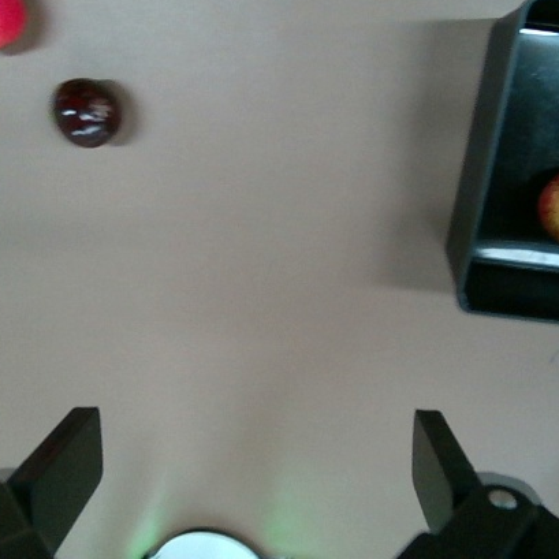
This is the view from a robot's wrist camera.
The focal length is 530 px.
Prompt: Where would you grab the dark fruit @ 86,114, its right or left side, to pull it out toward the nearest side edge of the image?
Response: Left.

Prompt: If one sentence says the dark fruit @ 86,114 is not left of centre and another says the dark fruit @ 86,114 is not right of centre, which sentence is correct, the second or the first?
Response: The second.

